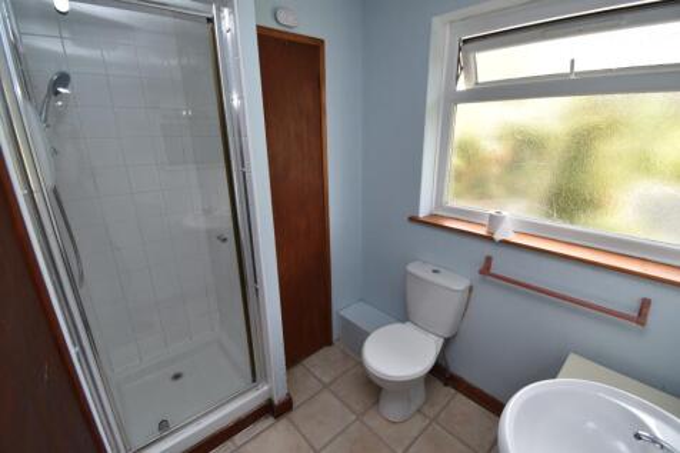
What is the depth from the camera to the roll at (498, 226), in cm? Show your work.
Edge pixels: (498, 211), (498, 241)
True span across the view ≈ 15.8 cm
Span in the image = 241 − 211 = 30 px
Focal length ≈ 280 px
Depth = focal length × true span / span in the image = 280 × 15.8 / 30 = 147.5 cm
